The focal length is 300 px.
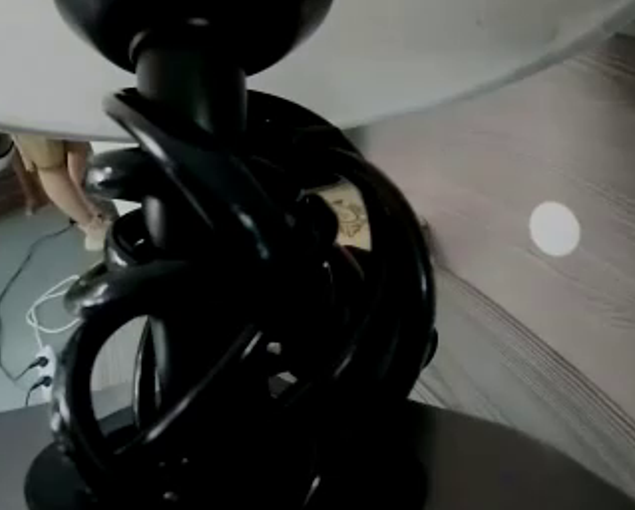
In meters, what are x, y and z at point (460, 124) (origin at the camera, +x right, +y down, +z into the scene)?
(0.157, -0.132, 0.298)

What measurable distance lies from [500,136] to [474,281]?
17.4 cm

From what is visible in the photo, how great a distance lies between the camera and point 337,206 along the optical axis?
447 millimetres

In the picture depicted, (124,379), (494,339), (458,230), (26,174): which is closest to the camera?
(124,379)

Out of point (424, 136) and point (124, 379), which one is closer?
point (124, 379)

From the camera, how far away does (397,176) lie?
41.8cm

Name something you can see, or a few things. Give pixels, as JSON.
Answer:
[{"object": "corded stem", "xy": [227, 285]}]

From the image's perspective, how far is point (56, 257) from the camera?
1.14 m

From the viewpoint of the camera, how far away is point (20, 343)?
2.400 ft

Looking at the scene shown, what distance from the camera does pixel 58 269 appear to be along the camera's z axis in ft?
3.48

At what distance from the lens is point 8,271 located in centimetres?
103.8

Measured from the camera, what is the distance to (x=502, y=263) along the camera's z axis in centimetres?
32.4

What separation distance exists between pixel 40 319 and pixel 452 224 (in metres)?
1.30

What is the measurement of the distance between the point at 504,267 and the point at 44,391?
1.05 m

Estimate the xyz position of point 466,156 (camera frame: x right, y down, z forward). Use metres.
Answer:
(0.164, -0.101, 0.310)

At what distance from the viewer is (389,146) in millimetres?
403

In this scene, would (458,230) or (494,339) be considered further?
(458,230)

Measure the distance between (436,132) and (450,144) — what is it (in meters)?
0.02
